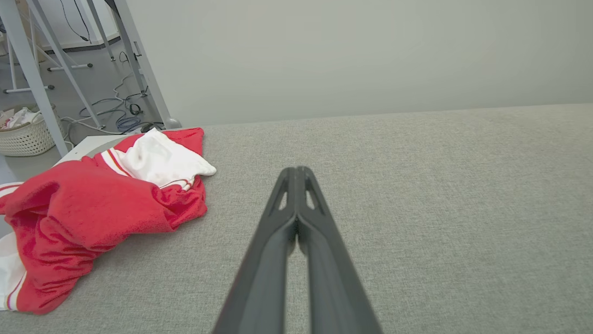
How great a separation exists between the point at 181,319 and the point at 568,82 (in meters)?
0.885

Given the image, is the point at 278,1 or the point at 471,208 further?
the point at 278,1

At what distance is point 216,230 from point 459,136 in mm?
349

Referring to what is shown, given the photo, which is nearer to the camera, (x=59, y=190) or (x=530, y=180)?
(x=59, y=190)

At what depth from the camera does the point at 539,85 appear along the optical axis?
24.23 inches

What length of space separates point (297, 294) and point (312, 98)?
0.530 m

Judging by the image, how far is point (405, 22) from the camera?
0.544m

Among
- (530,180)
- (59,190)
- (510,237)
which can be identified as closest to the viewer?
(59,190)

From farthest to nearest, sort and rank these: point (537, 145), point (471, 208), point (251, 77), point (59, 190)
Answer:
point (251, 77) → point (537, 145) → point (471, 208) → point (59, 190)

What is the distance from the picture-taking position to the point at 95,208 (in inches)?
8.58

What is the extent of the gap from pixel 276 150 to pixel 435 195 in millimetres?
203

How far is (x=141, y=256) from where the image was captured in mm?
254

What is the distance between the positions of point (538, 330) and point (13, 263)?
44.8 centimetres

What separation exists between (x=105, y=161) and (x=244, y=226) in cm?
20.4

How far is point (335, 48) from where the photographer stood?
58.5cm

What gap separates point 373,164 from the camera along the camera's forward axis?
33.7 centimetres

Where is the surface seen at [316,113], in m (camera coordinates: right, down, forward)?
(0.050, -0.141, 0.694)

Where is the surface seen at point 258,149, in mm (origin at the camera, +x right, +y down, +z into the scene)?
(-56, -25, 379)

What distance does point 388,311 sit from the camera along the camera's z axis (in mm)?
209

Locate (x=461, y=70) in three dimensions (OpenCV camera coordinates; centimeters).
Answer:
(37.3, -21.9, 60.2)

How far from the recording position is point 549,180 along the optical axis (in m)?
0.301

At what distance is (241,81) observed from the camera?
2.124ft

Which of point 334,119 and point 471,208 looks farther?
point 334,119
